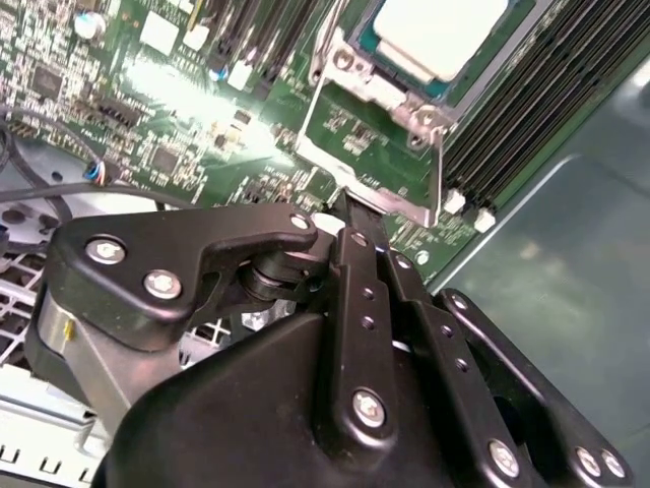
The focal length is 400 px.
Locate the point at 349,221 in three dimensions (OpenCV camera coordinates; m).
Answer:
(0.009, -0.007, 0.140)

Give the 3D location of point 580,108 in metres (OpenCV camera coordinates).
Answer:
(0.121, -0.063, 0.187)

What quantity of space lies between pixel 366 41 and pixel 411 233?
102mm

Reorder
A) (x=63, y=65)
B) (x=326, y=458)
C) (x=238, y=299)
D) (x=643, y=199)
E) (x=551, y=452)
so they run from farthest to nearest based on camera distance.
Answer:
(x=63, y=65) > (x=643, y=199) > (x=238, y=299) > (x=551, y=452) > (x=326, y=458)

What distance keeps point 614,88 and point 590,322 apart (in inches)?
4.42

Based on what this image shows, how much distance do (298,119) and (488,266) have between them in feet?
0.402

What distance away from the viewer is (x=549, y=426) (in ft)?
0.282

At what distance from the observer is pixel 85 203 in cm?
22.6

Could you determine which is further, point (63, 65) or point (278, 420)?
point (63, 65)

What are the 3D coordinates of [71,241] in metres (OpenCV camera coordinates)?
(-0.043, 0.000, 0.068)

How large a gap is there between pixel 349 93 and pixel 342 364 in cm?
14.6

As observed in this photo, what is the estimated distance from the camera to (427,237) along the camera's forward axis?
0.226 metres

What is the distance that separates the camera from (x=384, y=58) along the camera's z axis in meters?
0.170

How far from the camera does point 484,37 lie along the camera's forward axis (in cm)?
16.5

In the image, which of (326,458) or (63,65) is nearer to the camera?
(326,458)

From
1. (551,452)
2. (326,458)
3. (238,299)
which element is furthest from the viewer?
(238,299)

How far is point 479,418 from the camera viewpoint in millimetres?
71

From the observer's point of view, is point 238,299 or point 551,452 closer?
point 551,452

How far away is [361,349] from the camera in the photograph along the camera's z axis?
0.074m

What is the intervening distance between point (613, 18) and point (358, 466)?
204 millimetres

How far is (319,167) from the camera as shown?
0.200 metres

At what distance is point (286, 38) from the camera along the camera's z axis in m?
0.169
